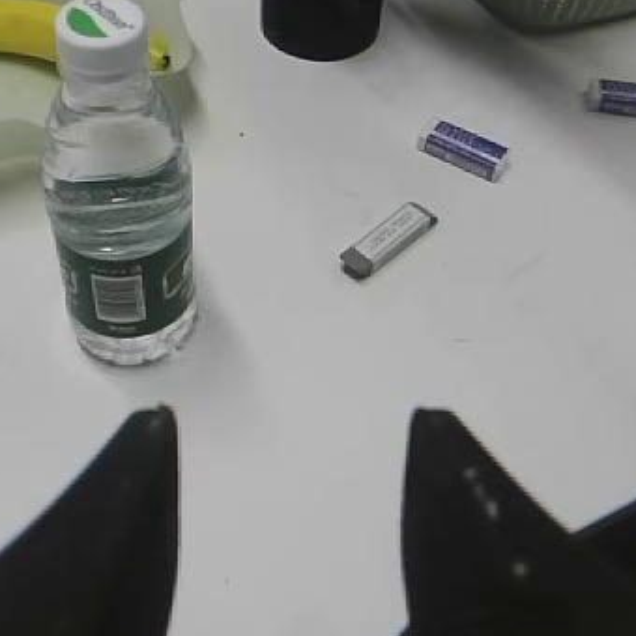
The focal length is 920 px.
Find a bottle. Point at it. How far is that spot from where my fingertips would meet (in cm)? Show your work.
Where the fingertips would meet: at (291, 496), depth ~ 12.0 cm
Bottle: at (116, 163), depth ~ 33.0 cm
Forward = object depth - fingertip depth = 33.0 - 12.0 = 21.0 cm
Right of the fingertips ~ -5.8 cm
Down from the fingertips ~ -5.7 cm
Straight-line distance = sqrt(forward**2 + right**2 + down**2) = sqrt(21.0**2 + (-5.8)**2 + (-5.7)**2) = 22.5 cm
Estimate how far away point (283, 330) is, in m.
0.44
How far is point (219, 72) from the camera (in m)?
0.57
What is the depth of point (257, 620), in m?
0.34
